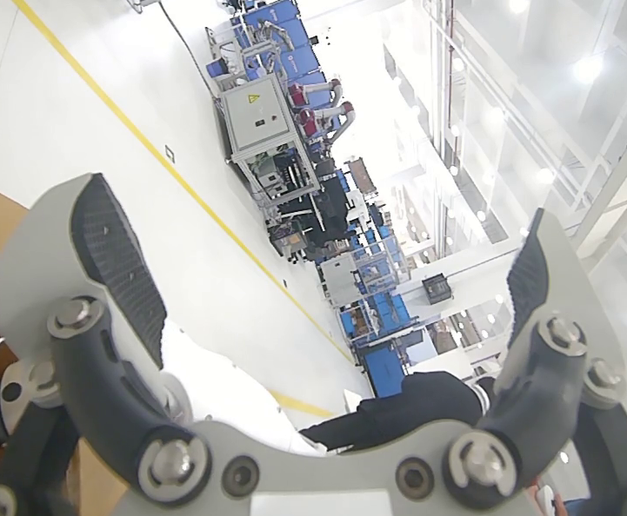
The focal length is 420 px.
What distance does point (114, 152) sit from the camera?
2.291 m

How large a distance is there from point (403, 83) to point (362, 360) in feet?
17.770

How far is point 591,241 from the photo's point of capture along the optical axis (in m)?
5.410

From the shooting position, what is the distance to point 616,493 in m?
0.081

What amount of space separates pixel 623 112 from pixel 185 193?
4.664 metres

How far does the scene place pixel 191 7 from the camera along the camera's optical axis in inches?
190.46

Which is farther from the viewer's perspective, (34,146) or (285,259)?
(285,259)

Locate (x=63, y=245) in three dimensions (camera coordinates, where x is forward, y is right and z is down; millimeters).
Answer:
(105, -61, -3)

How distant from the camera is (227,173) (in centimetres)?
445.6

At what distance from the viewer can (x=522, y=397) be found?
0.084 m

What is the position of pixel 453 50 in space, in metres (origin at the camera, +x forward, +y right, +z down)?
(6.704, 2.460, -3.608)

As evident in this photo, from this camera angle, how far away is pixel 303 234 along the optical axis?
5.557 m

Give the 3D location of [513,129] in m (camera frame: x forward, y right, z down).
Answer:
(6.211, 3.191, -2.022)

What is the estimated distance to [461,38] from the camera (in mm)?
6460

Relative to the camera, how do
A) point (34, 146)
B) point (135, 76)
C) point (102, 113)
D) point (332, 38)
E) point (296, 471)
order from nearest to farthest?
1. point (296, 471)
2. point (34, 146)
3. point (102, 113)
4. point (135, 76)
5. point (332, 38)

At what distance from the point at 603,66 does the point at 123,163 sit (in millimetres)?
5050

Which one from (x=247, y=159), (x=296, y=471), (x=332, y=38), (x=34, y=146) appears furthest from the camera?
(x=332, y=38)

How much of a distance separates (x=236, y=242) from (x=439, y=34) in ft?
18.385

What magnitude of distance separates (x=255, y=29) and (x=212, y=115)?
1.526 m

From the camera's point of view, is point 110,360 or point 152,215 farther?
point 152,215

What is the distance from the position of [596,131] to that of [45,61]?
5611 mm

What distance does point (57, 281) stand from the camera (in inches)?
3.95

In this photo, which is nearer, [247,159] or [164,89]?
[164,89]
